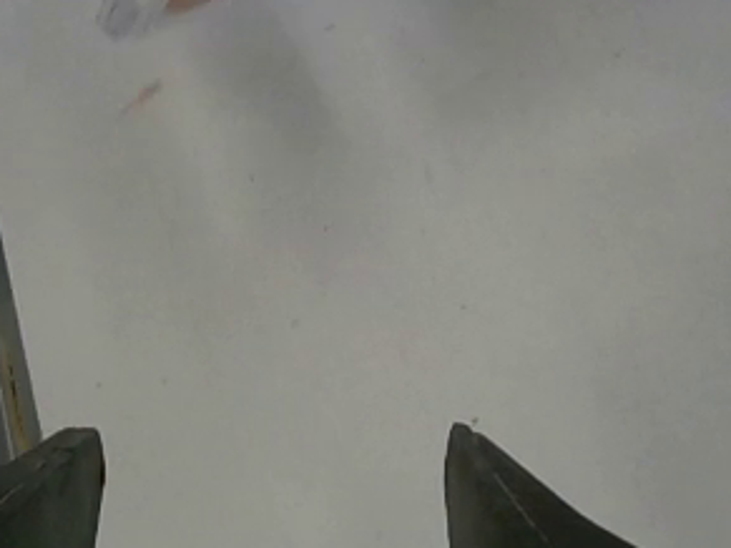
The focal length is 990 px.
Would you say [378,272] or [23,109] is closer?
[378,272]

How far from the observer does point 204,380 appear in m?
0.406

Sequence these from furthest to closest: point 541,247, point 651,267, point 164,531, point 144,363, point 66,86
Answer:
point 66,86 → point 144,363 → point 164,531 → point 541,247 → point 651,267

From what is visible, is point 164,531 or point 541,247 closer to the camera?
point 541,247

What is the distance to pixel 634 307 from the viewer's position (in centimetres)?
33.2

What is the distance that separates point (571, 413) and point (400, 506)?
0.067 metres

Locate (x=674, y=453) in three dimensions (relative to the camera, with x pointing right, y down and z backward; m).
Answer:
(0.095, 0.056, -0.306)

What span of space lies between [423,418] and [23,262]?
247 mm

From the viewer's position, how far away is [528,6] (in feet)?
1.336

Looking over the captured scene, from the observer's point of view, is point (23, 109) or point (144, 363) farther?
point (23, 109)

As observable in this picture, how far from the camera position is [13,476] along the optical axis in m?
0.118

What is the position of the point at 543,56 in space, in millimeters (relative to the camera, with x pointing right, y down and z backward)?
(69, -84, -394)

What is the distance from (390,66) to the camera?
1.406 ft

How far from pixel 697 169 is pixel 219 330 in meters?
0.197

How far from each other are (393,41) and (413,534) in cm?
21.4

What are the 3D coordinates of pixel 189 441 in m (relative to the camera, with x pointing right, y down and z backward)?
(-0.072, 0.069, -0.397)

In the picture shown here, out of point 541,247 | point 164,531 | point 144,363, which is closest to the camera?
point 541,247

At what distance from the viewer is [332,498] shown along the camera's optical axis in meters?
0.354

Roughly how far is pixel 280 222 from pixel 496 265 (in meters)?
0.104

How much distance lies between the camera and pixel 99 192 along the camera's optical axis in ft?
1.599

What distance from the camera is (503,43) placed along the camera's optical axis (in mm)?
405

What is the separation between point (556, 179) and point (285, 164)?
126 millimetres

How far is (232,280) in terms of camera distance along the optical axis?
1.382 ft
